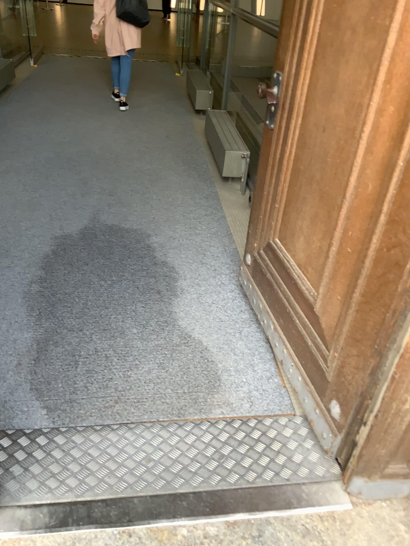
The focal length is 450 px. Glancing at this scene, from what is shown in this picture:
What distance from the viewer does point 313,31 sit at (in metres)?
1.48

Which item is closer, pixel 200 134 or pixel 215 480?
pixel 215 480

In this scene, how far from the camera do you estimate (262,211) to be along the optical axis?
2.04 m

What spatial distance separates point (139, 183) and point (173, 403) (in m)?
2.18

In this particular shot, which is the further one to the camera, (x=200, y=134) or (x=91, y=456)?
(x=200, y=134)

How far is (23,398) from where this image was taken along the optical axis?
1764 mm

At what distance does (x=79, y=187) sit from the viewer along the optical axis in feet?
11.2

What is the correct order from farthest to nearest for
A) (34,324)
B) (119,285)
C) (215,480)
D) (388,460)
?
(119,285) → (34,324) → (215,480) → (388,460)

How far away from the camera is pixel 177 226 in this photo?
304 centimetres

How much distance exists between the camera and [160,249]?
278 cm

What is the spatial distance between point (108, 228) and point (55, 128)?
6.99 feet

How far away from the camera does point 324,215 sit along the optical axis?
1.51 meters

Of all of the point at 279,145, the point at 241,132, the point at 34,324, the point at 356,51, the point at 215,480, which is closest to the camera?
the point at 356,51

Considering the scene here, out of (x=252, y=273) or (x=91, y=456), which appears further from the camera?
(x=252, y=273)

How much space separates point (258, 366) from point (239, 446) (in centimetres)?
44

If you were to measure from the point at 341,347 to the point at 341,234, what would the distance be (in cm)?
36

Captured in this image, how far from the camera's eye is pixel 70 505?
1370mm

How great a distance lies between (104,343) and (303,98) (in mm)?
1323

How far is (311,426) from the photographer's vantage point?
1.69m

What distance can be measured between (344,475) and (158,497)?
61cm

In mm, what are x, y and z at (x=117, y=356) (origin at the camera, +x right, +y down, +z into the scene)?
(-391, 376, 2004)

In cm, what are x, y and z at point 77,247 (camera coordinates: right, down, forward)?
(-77, -14, 271)

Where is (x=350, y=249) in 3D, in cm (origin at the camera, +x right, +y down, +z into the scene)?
(43, -7, 136)
